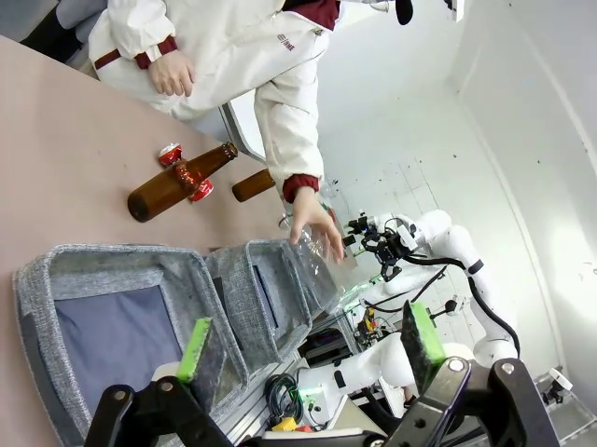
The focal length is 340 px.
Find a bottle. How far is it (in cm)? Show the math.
Position in the image: (171, 186)
Endpoints: (172, 164), (192, 194)
Apparent size = √((192 − 172)² + (194 − 164)²) = 36 px
True size ≈ 5.3 cm
Depth = focal length × true size / apparent size = 340 × 5.3 / 36 = 50.1 cm
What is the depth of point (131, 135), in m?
0.56
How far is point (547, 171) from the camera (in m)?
2.20
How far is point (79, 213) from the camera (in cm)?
38.1
